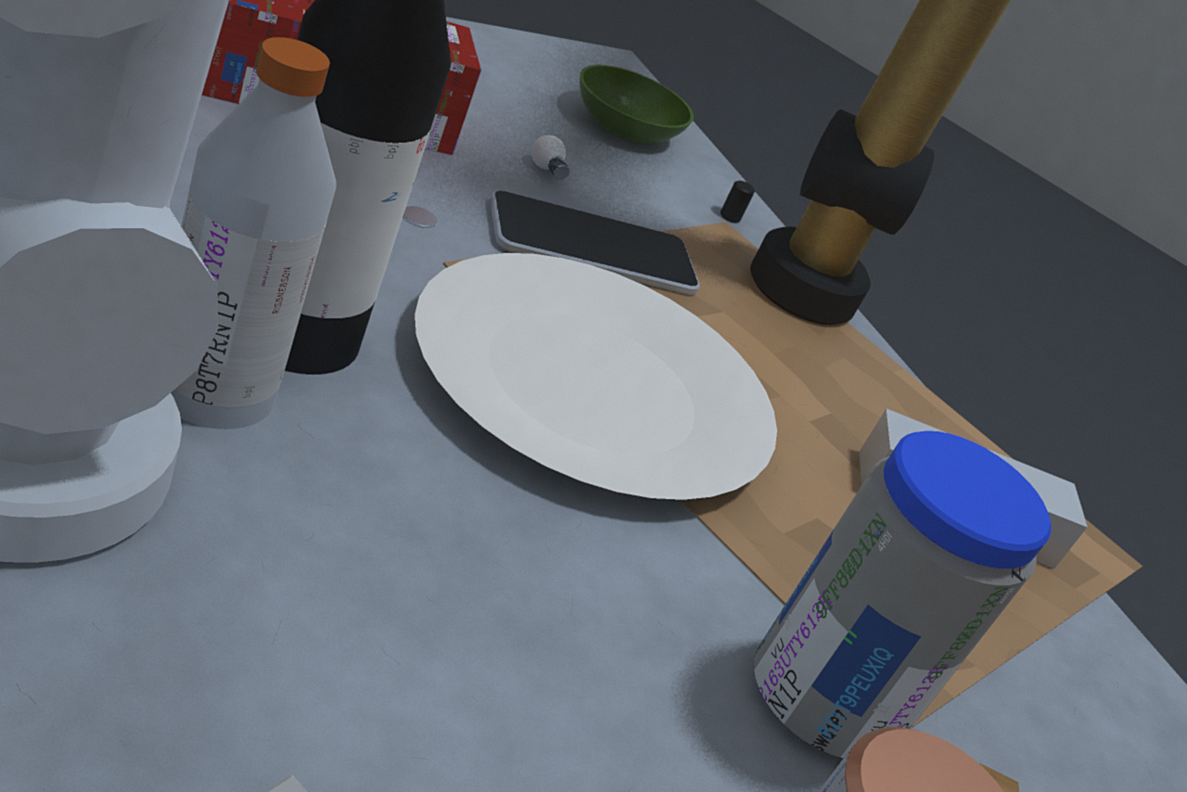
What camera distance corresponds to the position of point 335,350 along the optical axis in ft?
2.35

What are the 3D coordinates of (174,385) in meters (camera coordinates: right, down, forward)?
(-0.175, -0.004, 0.539)

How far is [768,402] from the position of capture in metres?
0.84

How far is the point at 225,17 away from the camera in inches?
35.14

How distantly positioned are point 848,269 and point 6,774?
2.291ft

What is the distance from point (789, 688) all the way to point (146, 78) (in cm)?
39.5

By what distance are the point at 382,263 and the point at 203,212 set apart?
127mm

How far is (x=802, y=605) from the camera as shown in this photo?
0.62m

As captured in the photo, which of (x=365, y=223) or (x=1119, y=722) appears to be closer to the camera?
(x=365, y=223)

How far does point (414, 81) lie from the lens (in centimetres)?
62.4

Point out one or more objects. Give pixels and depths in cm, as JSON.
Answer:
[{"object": "coin", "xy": [419, 217], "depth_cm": 89.7}, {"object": "bulb", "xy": [551, 156], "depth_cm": 101.2}]

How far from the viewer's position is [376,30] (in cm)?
60.9

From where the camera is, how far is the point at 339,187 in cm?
64.9

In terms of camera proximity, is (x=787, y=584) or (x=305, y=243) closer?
(x=305, y=243)

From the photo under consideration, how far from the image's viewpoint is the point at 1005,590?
565 millimetres

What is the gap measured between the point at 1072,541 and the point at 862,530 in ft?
1.01

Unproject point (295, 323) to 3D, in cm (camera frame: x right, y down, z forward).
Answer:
(-15.0, -3.7, 64.9)

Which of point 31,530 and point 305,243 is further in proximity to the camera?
point 305,243
